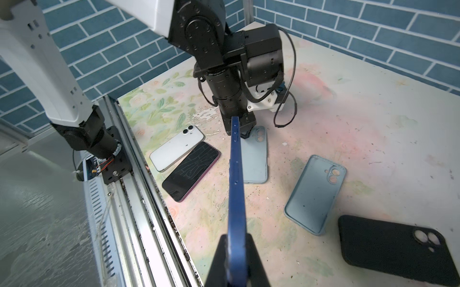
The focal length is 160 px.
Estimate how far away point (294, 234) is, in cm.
30.1
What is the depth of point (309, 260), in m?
0.278
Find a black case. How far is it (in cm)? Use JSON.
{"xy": [381, 245], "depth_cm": 26.7}
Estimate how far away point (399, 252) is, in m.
0.259
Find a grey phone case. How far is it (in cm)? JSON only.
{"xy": [312, 199], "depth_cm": 32.6}
